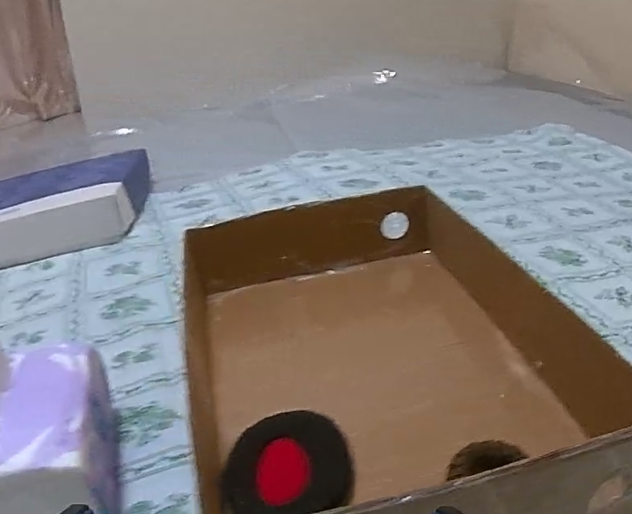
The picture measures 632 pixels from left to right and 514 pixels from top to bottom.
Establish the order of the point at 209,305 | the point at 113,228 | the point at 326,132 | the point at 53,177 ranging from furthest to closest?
the point at 326,132 > the point at 53,177 > the point at 113,228 > the point at 209,305

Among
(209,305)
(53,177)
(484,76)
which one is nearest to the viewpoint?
(209,305)

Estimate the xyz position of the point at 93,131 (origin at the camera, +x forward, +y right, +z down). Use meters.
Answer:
(1.464, -0.557, -0.337)

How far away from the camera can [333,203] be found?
0.530m

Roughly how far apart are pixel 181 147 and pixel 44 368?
83.2 cm

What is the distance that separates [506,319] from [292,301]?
0.179m

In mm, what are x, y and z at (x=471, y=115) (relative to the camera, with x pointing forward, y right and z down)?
(1155, 306, -286)

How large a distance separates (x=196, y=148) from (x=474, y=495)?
945 mm

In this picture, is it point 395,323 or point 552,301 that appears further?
point 395,323

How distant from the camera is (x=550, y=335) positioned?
354mm

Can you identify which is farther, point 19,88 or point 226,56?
point 19,88

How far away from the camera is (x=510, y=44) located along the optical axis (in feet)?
5.721

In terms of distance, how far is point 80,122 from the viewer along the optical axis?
1762 mm

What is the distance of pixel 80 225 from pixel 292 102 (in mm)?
813

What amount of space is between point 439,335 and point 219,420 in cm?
17.0

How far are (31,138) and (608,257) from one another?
1.608m

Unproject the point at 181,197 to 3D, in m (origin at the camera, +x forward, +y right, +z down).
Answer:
(0.824, -0.184, -0.085)

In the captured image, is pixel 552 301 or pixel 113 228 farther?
pixel 113 228

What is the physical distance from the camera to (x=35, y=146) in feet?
4.862

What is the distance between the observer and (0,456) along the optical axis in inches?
9.93

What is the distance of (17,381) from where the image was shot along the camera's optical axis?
0.307 metres

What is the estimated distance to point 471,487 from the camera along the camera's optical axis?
22.1 cm

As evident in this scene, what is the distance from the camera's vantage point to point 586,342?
12.21 inches
